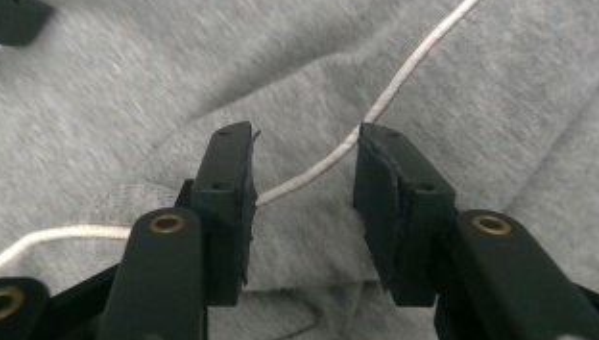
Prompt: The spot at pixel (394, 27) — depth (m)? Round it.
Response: About 0.15 m from the camera.

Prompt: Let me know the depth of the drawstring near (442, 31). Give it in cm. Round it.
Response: The camera is 14 cm from the drawstring near (442, 31).

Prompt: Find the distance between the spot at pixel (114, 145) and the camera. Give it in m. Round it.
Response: Depth: 0.15 m.

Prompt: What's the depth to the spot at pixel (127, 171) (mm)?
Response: The depth is 141 mm.

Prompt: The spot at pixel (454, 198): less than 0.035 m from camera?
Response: no

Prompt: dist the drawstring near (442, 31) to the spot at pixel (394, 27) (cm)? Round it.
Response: 2 cm or so.

